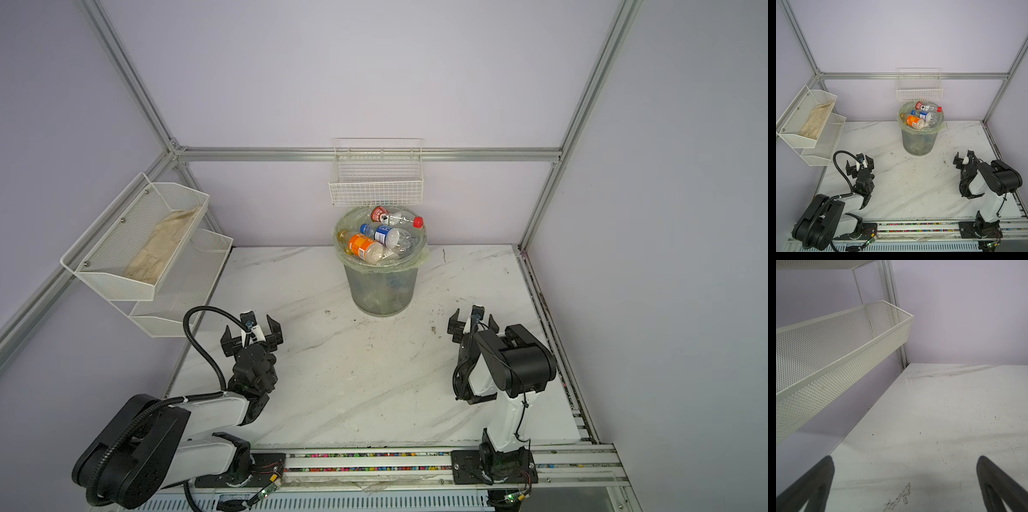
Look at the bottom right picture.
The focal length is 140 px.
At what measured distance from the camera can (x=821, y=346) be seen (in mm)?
280

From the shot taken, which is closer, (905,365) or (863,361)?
(863,361)

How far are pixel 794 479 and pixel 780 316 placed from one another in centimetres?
28.1

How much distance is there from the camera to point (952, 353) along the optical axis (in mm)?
507

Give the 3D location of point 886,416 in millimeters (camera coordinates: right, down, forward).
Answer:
(-40, 72, 362)

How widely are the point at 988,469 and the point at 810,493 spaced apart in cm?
9.8

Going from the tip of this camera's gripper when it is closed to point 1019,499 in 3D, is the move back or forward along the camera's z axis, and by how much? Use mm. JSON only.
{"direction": "back", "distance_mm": 34}

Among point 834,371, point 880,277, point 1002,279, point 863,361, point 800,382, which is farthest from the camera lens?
point 880,277

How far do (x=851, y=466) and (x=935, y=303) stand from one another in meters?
0.473

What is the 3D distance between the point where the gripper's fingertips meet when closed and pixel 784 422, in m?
0.133

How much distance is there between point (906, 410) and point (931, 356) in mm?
272

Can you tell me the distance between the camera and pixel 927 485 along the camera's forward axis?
0.214 m

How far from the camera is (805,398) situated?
0.155 metres

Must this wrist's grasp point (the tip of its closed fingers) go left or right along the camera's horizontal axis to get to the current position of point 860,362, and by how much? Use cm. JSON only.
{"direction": "left", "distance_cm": 6.5}

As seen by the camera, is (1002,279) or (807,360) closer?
(807,360)

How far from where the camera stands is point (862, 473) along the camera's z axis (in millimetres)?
255

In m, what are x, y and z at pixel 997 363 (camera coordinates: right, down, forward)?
(0.314, -0.069, 0.452)

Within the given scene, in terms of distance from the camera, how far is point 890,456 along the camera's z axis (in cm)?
26.8

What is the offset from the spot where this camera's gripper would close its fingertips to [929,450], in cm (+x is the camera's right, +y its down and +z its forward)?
(4.7, 6.1, 16.3)

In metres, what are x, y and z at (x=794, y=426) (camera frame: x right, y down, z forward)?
(-0.120, 0.043, 0.164)

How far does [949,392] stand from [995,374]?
0.473ft

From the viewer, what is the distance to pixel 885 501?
0.693 feet

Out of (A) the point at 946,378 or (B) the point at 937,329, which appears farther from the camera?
(B) the point at 937,329

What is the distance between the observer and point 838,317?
308 millimetres

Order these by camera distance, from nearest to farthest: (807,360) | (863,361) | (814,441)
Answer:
(863,361)
(807,360)
(814,441)

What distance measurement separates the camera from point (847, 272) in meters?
0.332

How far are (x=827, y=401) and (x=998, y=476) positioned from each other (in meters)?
0.196
